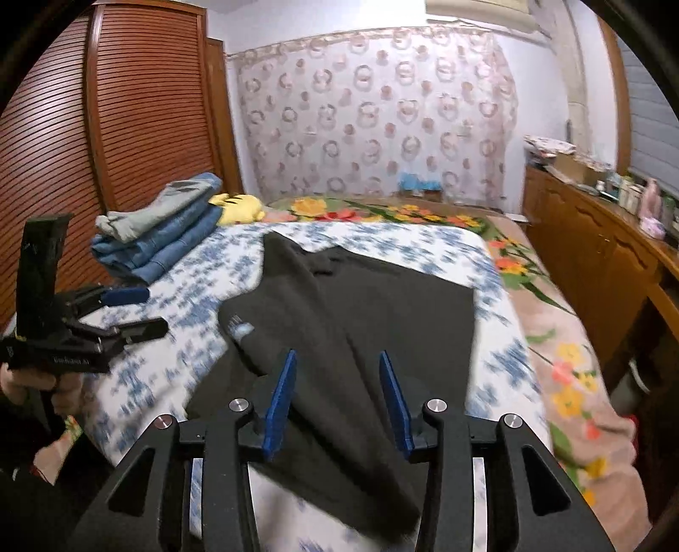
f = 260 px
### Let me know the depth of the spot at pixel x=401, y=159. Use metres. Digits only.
1.841

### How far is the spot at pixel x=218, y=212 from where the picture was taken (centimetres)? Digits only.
51.9

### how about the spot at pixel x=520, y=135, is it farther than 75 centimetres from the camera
yes

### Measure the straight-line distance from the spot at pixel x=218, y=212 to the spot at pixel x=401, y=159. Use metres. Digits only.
1.719

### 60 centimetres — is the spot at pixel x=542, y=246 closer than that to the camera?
no

